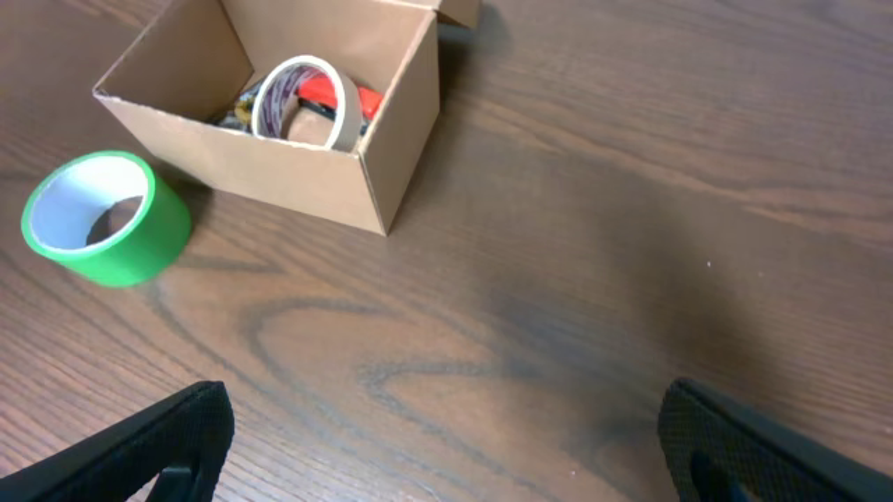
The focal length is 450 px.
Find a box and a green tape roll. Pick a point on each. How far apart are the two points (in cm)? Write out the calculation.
Box: at (215, 42), depth ~ 36.5 cm
Green tape roll: at (109, 176), depth ~ 34.4 cm
Gap across the image ~ 13.3 cm
Depth gap = 36.5 - 34.4 = 2.1 cm
Distance = sqrt(gap across the image**2 + depth gap**2) = sqrt(13.3**2 + 2.1**2) = 13.5 cm
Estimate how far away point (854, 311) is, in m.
0.31
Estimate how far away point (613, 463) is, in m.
0.27
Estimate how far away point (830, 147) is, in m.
0.37
